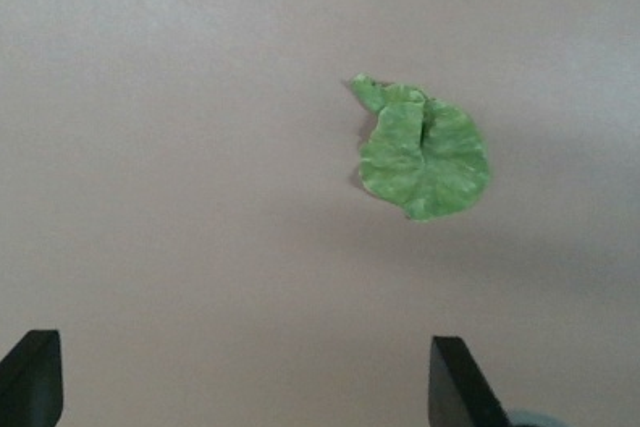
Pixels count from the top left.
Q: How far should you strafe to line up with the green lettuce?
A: 0.128 m right
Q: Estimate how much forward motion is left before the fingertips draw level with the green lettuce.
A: ~0.385 m
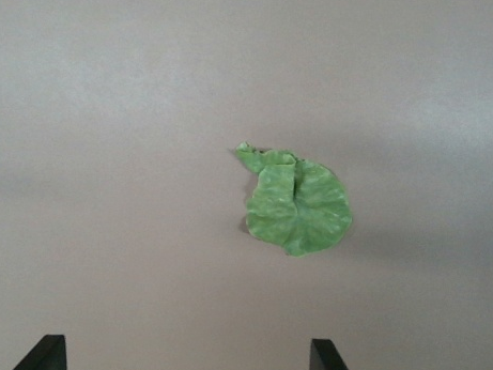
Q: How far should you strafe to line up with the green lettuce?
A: 0.101 m right
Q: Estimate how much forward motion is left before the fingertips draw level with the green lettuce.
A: ~0.291 m
